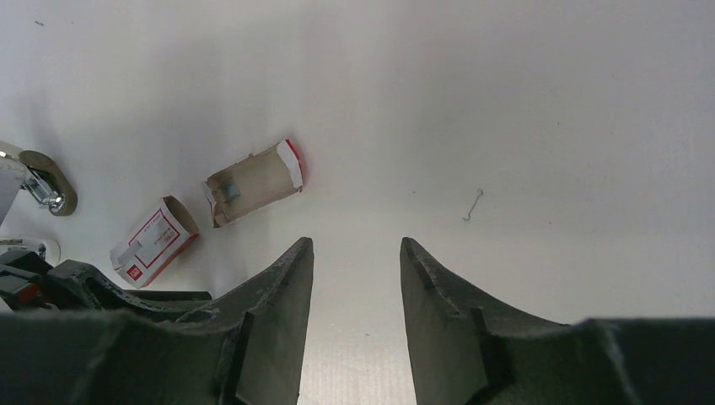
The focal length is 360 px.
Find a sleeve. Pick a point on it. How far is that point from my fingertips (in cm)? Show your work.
Where the fingertips would meet: pixel (356, 244), depth ≈ 14.9 cm
Sleeve: pixel (154, 239), depth ≈ 27.0 cm
Forward = object depth - fingertip depth = 27.0 - 14.9 = 12.1 cm
Right of the fingertips ≈ -15.2 cm
Down from the fingertips ≈ 1.0 cm
Straight-line distance = sqrt(forward^2 + right^2 + down^2) = sqrt(12.1^2 + (-15.2)^2 + 1.0^2) = 19.5 cm
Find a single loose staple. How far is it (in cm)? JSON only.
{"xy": [478, 197], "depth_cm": 21.4}
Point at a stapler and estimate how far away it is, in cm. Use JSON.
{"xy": [39, 180], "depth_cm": 31.4}
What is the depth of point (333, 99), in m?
0.247
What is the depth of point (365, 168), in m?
0.237
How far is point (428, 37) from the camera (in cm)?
22.8
